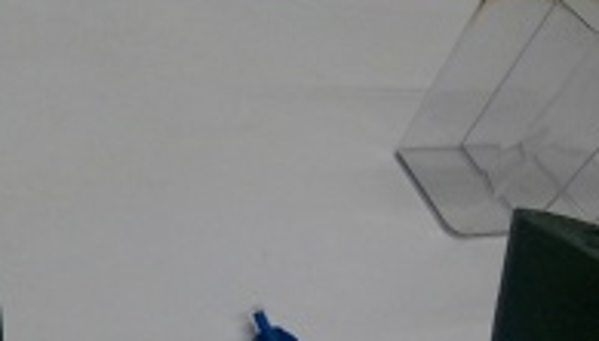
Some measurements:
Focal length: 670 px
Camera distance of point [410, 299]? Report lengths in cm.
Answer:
It's roughly 26.6 cm from the lens.
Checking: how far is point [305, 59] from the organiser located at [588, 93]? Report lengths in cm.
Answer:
Somewhere around 15.6 cm.
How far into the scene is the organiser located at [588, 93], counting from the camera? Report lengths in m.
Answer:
It's roughly 0.260 m from the lens.
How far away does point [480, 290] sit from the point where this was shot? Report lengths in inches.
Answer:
It's roughly 11.2 in from the lens.
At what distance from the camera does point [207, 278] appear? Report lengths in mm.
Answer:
About 239 mm from the camera.
